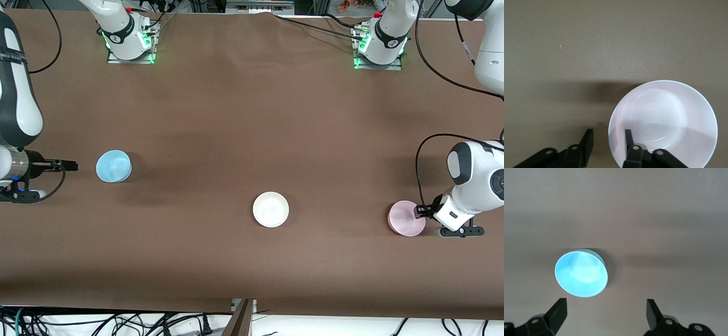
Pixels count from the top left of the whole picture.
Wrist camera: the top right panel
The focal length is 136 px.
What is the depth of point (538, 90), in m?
0.181
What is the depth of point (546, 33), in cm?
17.3
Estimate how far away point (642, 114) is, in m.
0.182
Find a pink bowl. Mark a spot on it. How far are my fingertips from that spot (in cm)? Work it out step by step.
Where the fingertips would meet: pixel (608, 136), depth: about 16.4 cm
Pink bowl: pixel (668, 119), depth: about 18.3 cm
Forward = object depth - fingertip depth = 18.3 - 16.4 = 1.9 cm
Right of the fingertips: about 8.0 cm
Down from the fingertips: about -1.7 cm
Straight-line distance = sqrt(forward^2 + right^2 + down^2) = sqrt(1.9^2 + 8.0^2 + (-1.7)^2) = 8.4 cm
